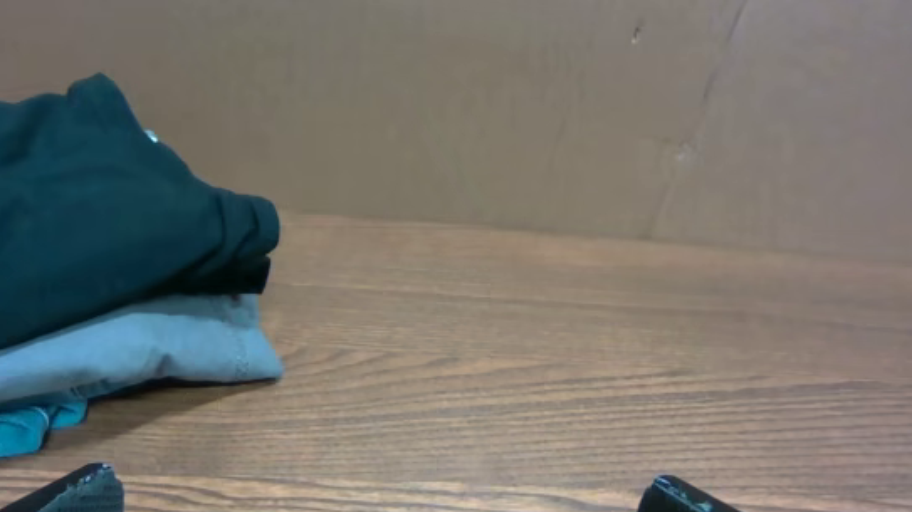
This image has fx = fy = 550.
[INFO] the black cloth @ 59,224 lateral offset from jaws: 167 millimeters left
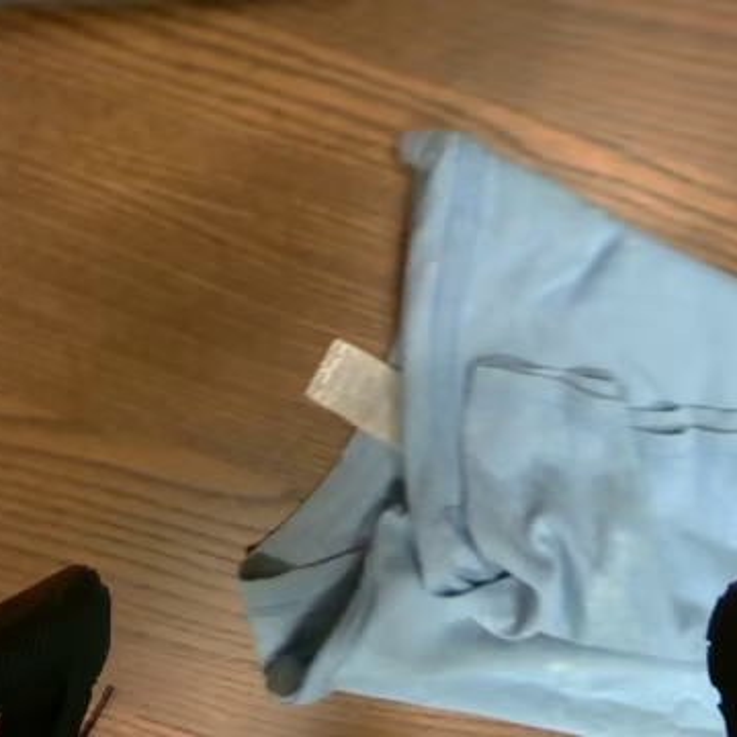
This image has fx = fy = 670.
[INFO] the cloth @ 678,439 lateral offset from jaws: 106 millimeters right
